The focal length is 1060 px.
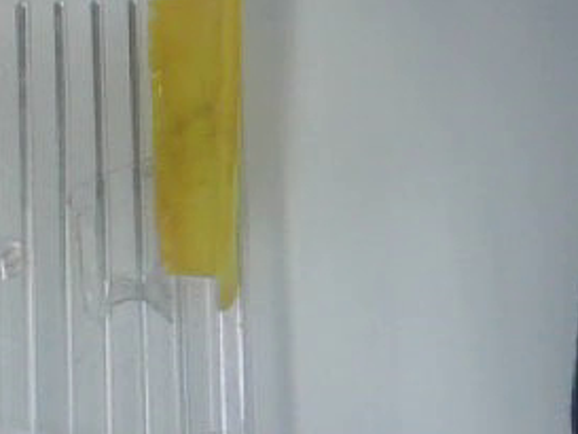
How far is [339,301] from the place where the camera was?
32.6cm

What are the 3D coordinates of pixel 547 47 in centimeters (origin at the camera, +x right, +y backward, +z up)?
(8.0, -33.1, 5.3)

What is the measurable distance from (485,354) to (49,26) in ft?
0.54

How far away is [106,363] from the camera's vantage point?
317 mm

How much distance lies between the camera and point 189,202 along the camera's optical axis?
0.30 m

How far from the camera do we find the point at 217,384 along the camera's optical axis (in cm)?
32.2

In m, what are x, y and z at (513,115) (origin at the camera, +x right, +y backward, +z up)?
(0.069, -0.331, 0.032)

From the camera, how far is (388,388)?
329mm

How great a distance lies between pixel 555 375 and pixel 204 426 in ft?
0.35

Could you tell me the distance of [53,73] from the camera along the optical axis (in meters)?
0.31

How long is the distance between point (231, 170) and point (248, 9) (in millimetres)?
72

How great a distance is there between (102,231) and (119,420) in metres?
0.06

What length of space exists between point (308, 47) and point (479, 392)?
116mm

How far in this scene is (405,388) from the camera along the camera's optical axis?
12.99 inches

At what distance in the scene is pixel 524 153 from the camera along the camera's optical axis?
332 mm

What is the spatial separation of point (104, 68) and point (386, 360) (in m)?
0.12

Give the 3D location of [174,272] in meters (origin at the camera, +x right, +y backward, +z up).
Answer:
(-0.034, -0.315, -0.016)

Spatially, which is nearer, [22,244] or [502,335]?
[22,244]

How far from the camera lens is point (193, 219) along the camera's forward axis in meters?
0.30

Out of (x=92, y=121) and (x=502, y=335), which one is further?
(x=502, y=335)
